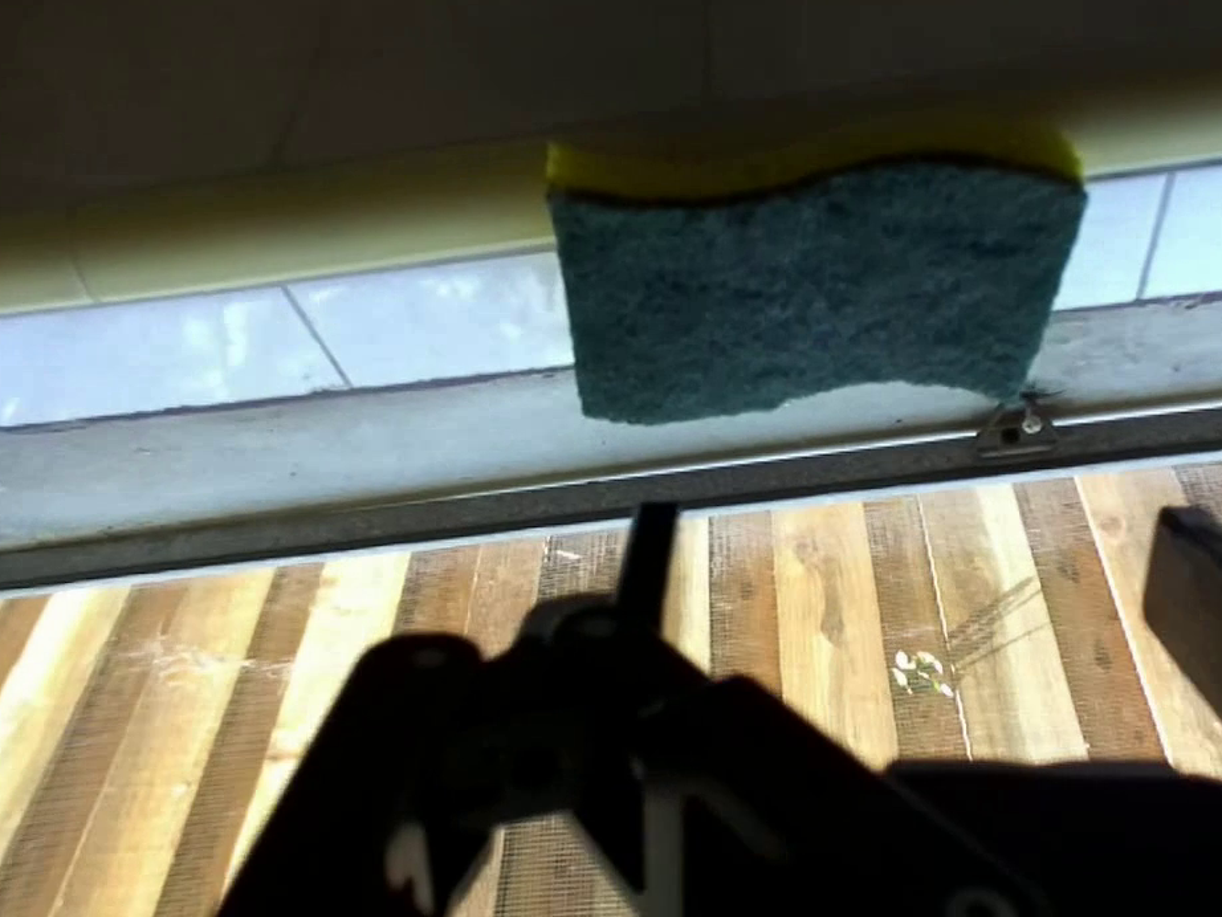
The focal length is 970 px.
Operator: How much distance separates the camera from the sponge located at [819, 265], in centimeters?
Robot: Roughly 22.8 centimeters from the viewpoint.
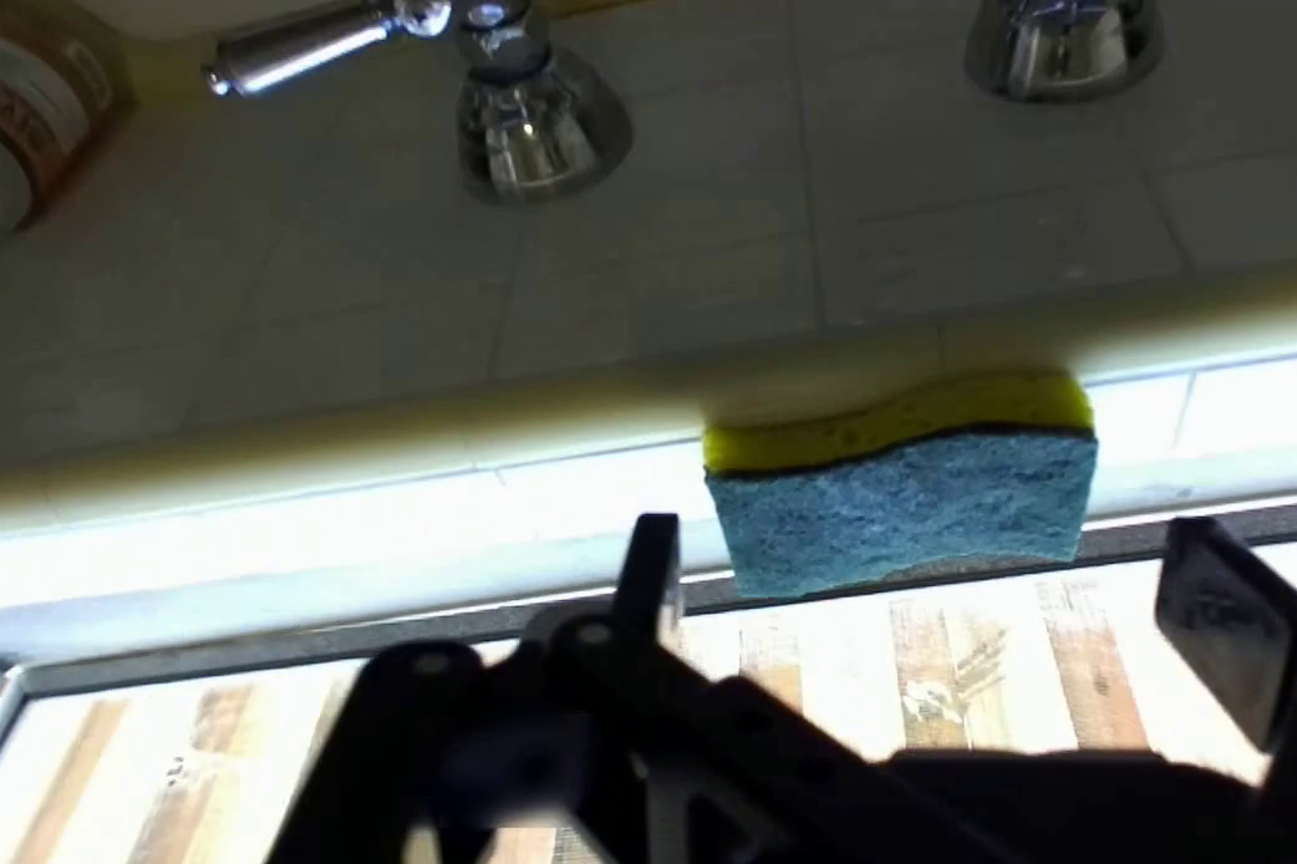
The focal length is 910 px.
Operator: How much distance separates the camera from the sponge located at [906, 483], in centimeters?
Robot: Roughly 27.5 centimeters from the viewpoint.
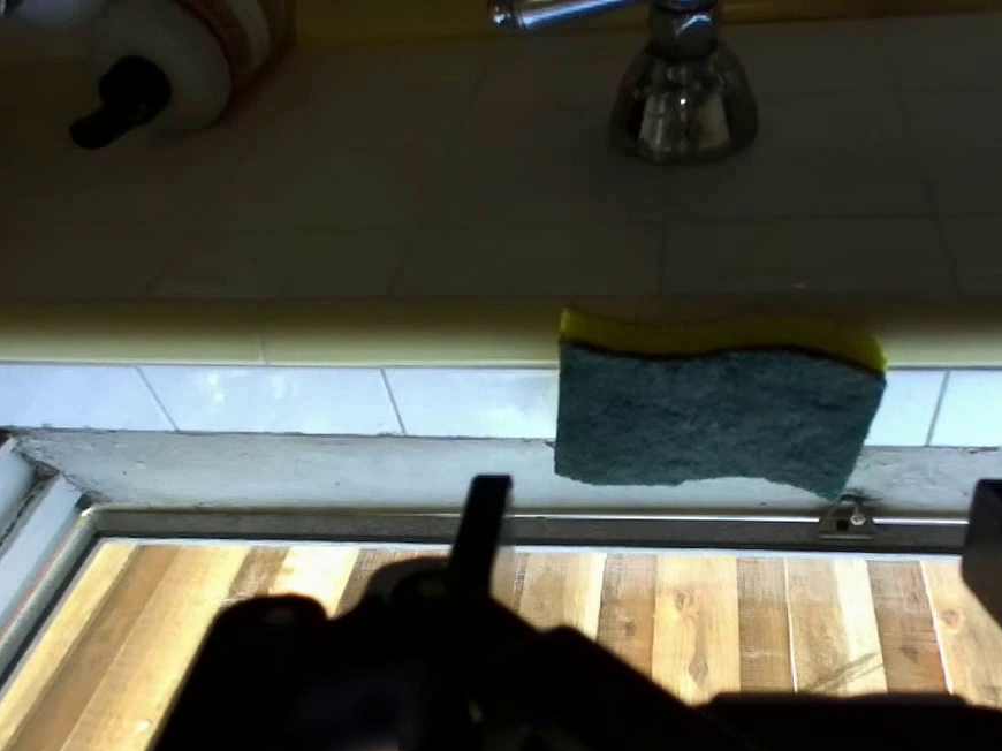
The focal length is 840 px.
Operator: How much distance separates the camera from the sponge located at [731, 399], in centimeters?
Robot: Roughly 31.5 centimeters from the viewpoint.
